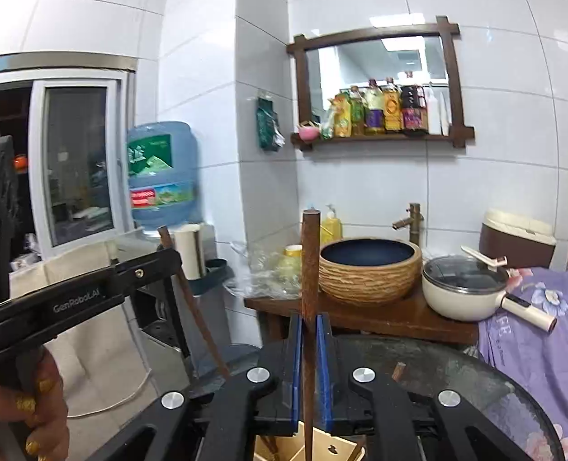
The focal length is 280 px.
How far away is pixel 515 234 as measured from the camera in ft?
2.14

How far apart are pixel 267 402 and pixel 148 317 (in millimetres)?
1166

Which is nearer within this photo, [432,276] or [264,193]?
[432,276]

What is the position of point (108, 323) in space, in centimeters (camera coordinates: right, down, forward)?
(-74.7, 37.3, 95.5)

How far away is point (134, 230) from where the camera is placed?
1065 millimetres

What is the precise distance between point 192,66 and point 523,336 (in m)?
1.47

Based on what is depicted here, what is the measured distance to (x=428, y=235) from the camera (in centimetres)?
103.0

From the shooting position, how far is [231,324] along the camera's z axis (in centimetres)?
115.2

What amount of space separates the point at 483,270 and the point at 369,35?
1002mm

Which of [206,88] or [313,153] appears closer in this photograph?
[206,88]

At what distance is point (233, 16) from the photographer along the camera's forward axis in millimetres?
825

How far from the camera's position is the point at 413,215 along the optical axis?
0.96 metres

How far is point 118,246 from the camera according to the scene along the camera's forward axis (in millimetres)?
967

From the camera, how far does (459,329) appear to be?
2.032 ft

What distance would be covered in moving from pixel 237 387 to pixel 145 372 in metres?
1.37

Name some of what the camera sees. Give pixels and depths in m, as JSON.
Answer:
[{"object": "glossy white wall tiles", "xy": [511, 105], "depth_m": 0.728}]

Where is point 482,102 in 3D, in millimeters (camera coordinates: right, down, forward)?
(751, -520, 794)

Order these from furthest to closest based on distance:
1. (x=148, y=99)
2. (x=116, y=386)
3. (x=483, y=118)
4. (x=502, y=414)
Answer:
(x=148, y=99) → (x=116, y=386) → (x=483, y=118) → (x=502, y=414)
